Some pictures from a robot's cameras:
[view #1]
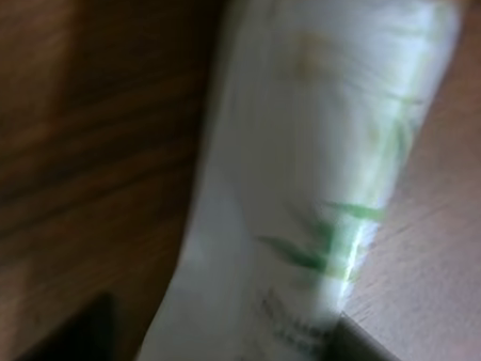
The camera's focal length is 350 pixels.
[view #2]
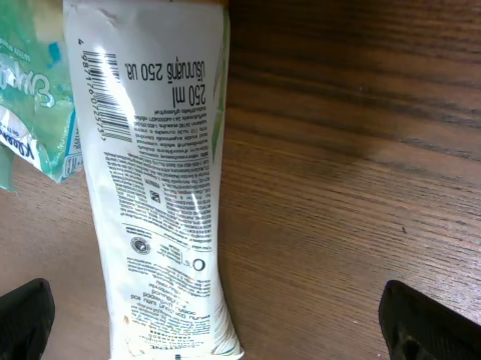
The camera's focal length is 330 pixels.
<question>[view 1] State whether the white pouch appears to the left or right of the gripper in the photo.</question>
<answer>right</answer>
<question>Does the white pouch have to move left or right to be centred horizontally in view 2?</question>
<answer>right</answer>
